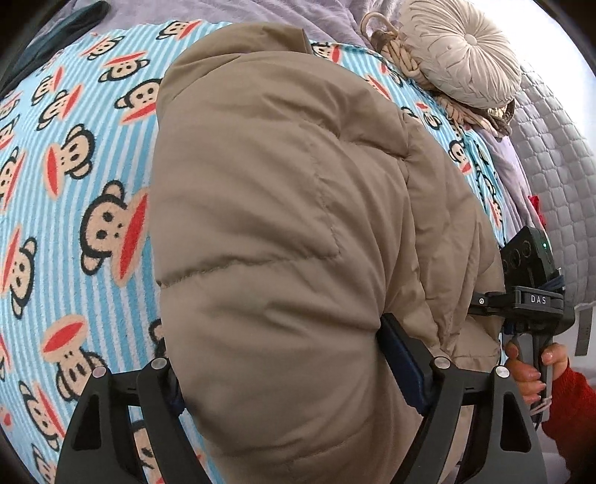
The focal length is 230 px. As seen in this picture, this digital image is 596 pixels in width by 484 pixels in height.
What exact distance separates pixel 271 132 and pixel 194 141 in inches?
1.13

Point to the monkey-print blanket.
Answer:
(75, 179)

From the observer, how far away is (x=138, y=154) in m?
0.161

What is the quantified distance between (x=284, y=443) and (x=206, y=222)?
3.19 inches

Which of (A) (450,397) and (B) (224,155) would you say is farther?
(B) (224,155)

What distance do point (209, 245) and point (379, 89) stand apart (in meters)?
0.421

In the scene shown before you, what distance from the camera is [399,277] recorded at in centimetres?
10.1

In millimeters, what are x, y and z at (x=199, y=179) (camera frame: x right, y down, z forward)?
(-33, -25, 68)

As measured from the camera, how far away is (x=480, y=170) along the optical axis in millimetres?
381

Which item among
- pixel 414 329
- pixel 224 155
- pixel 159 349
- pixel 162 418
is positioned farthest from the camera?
pixel 159 349

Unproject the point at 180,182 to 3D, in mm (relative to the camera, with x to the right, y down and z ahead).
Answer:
(-41, -25, 70)

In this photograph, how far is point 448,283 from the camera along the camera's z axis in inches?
4.01

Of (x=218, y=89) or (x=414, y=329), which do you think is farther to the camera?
(x=414, y=329)

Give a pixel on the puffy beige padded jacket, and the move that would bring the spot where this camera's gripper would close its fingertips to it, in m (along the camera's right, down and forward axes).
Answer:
(283,238), offset (-0.004, -0.039, -0.063)

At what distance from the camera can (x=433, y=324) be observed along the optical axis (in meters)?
0.097

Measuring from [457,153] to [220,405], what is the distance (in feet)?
1.774

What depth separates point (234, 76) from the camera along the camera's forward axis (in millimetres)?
72

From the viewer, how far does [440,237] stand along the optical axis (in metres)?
0.107

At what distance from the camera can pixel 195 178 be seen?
6.9 cm
